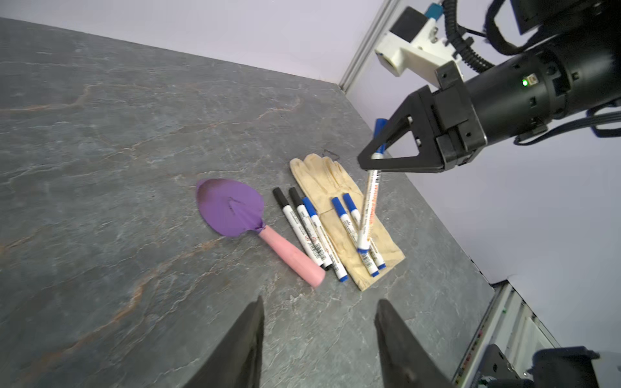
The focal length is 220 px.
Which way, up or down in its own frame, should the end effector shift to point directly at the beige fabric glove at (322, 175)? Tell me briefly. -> You'd move down.
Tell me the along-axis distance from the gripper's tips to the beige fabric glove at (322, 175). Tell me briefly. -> Approximately 0.326 meters.
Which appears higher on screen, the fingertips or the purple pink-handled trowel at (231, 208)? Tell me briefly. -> In the image, the purple pink-handled trowel at (231, 208) appears higher than the fingertips.
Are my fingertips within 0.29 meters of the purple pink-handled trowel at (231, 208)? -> Yes.
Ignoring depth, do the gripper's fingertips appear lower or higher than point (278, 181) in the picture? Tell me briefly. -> In the picture, the gripper's fingertips appear lower than point (278, 181).
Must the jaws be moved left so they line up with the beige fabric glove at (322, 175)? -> No.
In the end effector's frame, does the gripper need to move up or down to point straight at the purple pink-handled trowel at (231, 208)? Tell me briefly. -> Move down.
